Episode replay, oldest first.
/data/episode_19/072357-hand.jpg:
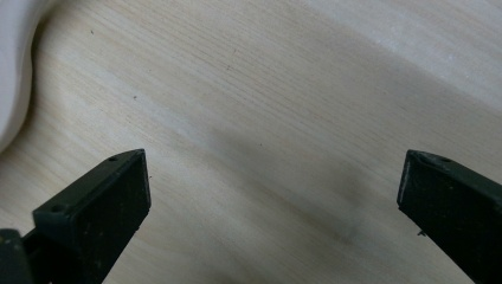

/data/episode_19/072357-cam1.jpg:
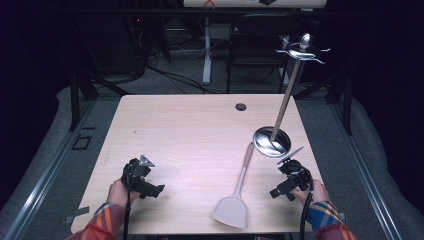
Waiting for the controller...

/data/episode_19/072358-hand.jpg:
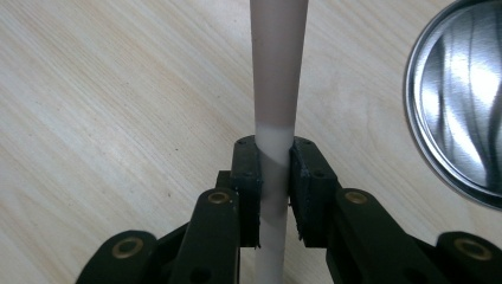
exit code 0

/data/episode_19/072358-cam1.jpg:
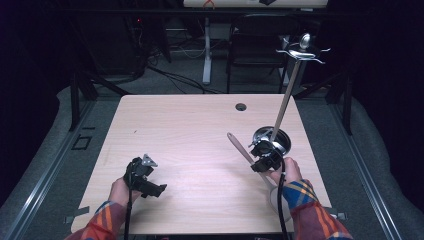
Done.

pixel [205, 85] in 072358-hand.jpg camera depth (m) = 0.168
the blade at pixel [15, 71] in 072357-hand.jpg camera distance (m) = 0.140
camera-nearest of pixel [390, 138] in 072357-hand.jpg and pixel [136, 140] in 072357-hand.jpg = pixel [390, 138] in 072357-hand.jpg
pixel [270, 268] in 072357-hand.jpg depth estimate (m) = 0.132
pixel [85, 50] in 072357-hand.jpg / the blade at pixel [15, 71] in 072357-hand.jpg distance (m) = 0.043
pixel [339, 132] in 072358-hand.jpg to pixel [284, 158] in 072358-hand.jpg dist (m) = 0.090
